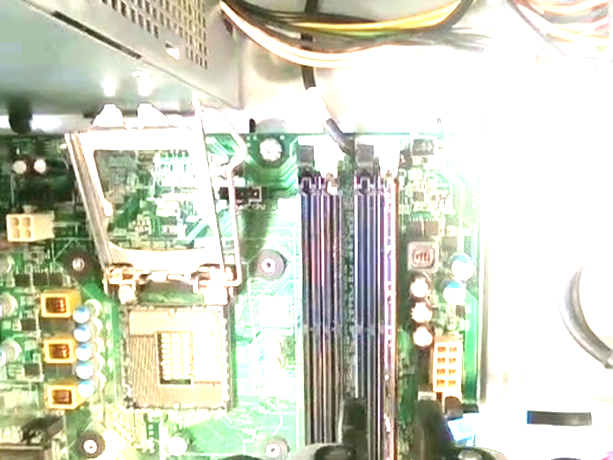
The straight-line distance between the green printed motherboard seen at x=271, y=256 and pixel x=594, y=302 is 13 cm.
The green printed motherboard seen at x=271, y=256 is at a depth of 21 cm.
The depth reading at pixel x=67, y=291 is 22 cm.
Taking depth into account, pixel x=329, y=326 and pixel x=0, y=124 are 15 cm apart.
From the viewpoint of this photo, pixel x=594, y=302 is 21 cm away.
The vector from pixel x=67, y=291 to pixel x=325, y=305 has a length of 10 cm.
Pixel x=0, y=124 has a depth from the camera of 23 cm.
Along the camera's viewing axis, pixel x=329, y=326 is 20 cm out.
